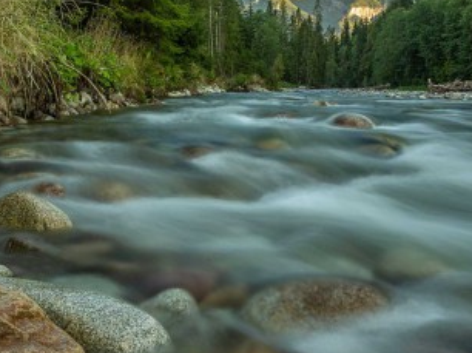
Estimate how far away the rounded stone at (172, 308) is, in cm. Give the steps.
Edge pixels: (139, 305), (199, 313)
Physical size: about 29.6 cm
Size in pixels = sqrt((199 - 139)^2 + (313 - 305)^2) = 61 px
Focal length: about 470 px
Depth = focal length * physical size / size in pixels = 470 * 29.6 / 61 = 228.1 cm
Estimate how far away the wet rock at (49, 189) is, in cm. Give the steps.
Edge pixels: (34, 187), (65, 192)
Physical size: about 27.4 cm
Size in pixels = sqrt((65 - 34)^2 + (192 - 187)^2) = 31 px
Depth = focal length * physical size / size in pixels = 470 * 27.4 / 31 = 415.4 cm
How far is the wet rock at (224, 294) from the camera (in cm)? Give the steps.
Edge pixels: (205, 296), (247, 296)
Physical size: about 22.6 cm
Size in pixels = 247 - 205 = 42 px
Depth = focal length * physical size / size in pixels = 470 * 22.6 / 42 = 252.9 cm
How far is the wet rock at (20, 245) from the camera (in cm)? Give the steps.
Edge pixels: (4, 247), (39, 248)
Physical size: about 21.4 cm
Size in pixels = sqrt((39 - 4)^2 + (248 - 247)^2) = 35 px
Depth = focal length * physical size / size in pixels = 470 * 21.4 / 35 = 287.4 cm
